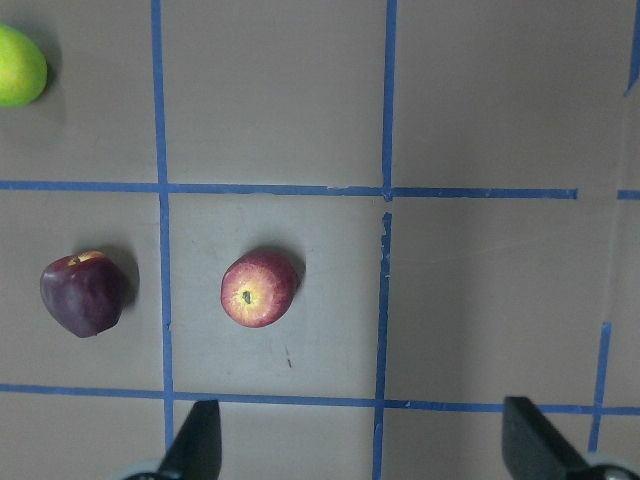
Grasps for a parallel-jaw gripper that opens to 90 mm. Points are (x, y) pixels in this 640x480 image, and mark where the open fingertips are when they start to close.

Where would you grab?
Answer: [[223, 262], [296, 310]]

